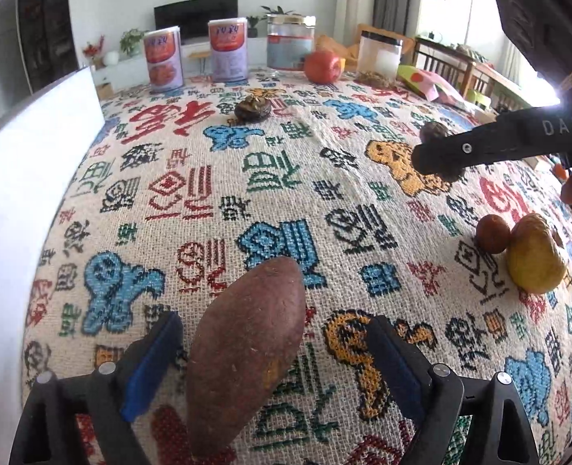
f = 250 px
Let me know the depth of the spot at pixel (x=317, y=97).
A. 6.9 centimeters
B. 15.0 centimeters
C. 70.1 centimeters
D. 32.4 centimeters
D
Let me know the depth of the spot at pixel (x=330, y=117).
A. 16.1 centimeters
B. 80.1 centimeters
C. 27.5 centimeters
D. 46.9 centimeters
C
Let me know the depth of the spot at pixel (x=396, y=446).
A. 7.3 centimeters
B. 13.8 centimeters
A
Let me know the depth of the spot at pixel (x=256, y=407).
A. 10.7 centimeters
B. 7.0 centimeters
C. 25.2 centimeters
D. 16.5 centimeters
B
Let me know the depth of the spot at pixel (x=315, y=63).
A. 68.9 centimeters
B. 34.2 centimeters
B
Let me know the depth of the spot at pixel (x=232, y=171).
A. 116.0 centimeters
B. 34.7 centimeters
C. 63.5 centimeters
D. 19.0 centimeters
D
